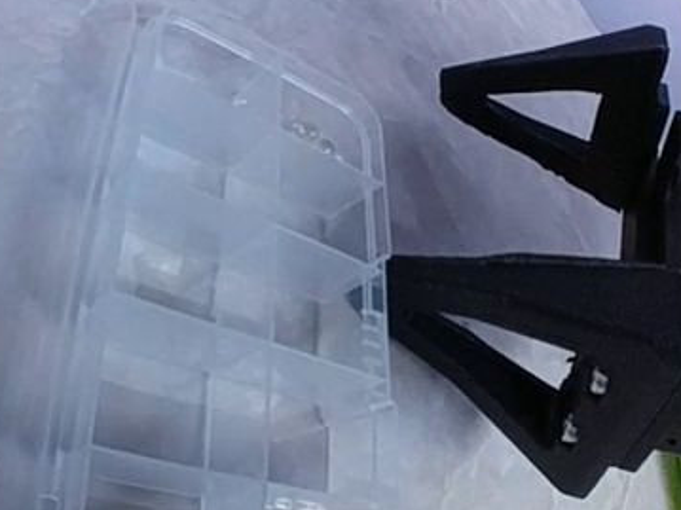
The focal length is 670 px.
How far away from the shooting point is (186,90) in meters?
0.15

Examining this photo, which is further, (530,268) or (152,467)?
(530,268)

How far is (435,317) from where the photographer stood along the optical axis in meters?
0.17

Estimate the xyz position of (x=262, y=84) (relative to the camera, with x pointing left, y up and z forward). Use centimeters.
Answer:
(2.1, 4.7, 17.9)

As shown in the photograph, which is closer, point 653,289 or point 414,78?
point 653,289

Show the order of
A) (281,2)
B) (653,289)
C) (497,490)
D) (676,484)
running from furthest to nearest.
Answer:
(676,484)
(281,2)
(497,490)
(653,289)

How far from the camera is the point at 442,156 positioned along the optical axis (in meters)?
0.23

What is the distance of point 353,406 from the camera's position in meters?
0.15

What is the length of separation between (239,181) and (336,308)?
3.8 cm

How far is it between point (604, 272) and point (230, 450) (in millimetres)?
83

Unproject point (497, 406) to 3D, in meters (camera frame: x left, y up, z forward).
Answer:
(-0.039, -0.037, 0.160)

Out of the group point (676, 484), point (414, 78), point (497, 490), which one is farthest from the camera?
point (676, 484)

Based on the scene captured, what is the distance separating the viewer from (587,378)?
0.459 ft

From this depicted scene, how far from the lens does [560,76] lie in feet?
0.68

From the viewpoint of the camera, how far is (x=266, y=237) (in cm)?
14.7

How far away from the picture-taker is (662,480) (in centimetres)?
27.9

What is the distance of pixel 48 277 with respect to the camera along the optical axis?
11.4cm

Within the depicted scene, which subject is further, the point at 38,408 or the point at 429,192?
the point at 429,192

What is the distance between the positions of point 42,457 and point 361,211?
0.10 metres

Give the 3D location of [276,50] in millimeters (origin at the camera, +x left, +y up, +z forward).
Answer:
(18, 60, 191)

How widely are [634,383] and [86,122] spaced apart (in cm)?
12.6

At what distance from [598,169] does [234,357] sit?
6.15 inches

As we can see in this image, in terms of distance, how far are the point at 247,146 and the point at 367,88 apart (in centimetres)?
7.7
